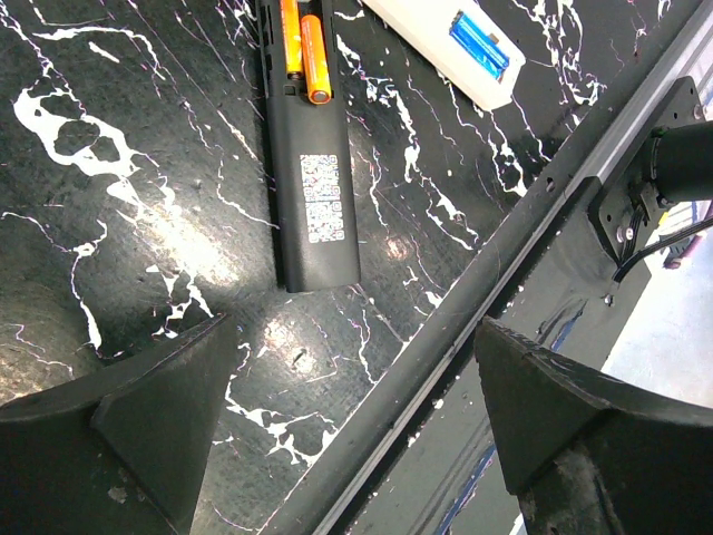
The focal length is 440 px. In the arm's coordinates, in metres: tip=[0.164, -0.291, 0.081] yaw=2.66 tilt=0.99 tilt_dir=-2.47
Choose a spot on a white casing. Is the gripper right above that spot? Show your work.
White casing: at (421, 21)
Spot straight below the gripper: (276, 311)
Error right in the picture ≈ 0.070 m
Error up in the picture ≈ 0.153 m
Picture right, in the arm's axes = (cos(yaw), sin(yaw)) = (cos(2.66), sin(2.66)) = (-0.886, 0.463)
Picture up, in the arm's axes = (-sin(yaw), cos(yaw)) = (-0.463, -0.886)
Move = error right × picture right + error up × picture up = 0.070 × (-0.886, 0.463) + 0.153 × (-0.463, -0.886) = (-0.133, -0.103) m
Target = tip + move = (0.164, -0.291) + (-0.133, -0.103) = (0.031, -0.394) m
Length of the move = √((-0.133)² + (-0.103)²) = 0.168 m
Lined up (within 0.02 m)? 0.168 ≥ 0.02, so no
